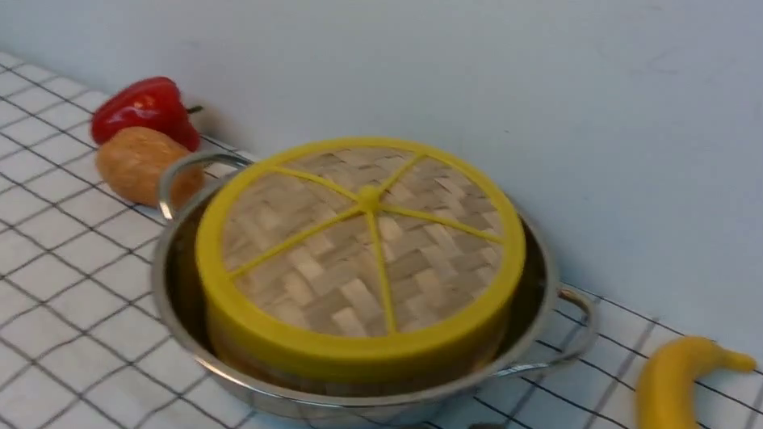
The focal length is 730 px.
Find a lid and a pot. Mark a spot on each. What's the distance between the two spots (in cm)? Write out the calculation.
Lid: pixel (361, 236), depth ≈ 47.2 cm
Pot: pixel (325, 411), depth ≈ 42.9 cm
Difference across the image ≈ 10.7 cm
Depth difference = 47.2 − 42.9 = 4.3 cm
Straight-line distance = √(difference across the image² + depth difference²) = √(10.7² + 4.3²) = 11.5 cm
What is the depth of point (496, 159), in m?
0.586
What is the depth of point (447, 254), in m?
0.476
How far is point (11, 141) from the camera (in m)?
0.699
